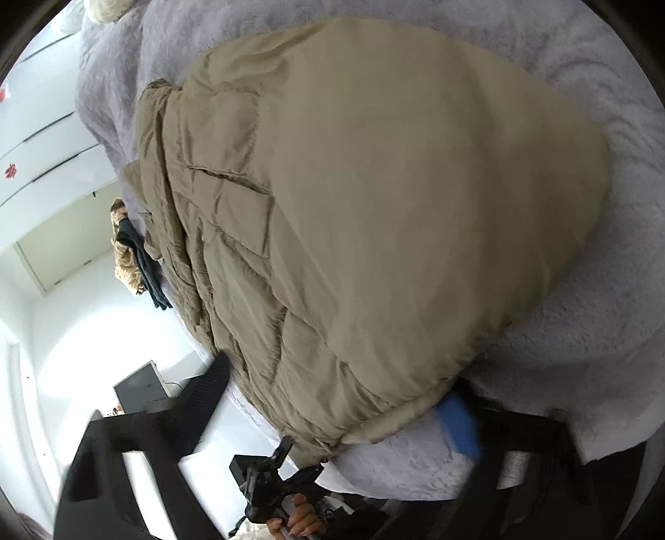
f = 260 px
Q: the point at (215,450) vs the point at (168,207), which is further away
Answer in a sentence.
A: The point at (215,450) is more distant.
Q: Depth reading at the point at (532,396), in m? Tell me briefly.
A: Maybe 0.080m.
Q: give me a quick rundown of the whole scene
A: An olive-tan quilted coat lies on a fluffy grey blanket and fills most of the view. Black gripper parts show along the bottom edge, with a hand holding another black device near them. Some clothes and a dark flat panel are in the background against white walls.
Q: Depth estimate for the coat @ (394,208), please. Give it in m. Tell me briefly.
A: Maybe 0.057m.
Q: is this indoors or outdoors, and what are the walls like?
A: It's indoors, in a room with white walls.
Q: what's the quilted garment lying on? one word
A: Blanket
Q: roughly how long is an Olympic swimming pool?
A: 50 metres
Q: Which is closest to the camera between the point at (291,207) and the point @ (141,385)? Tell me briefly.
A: Should be the point at (291,207).
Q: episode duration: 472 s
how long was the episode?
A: 472 seconds
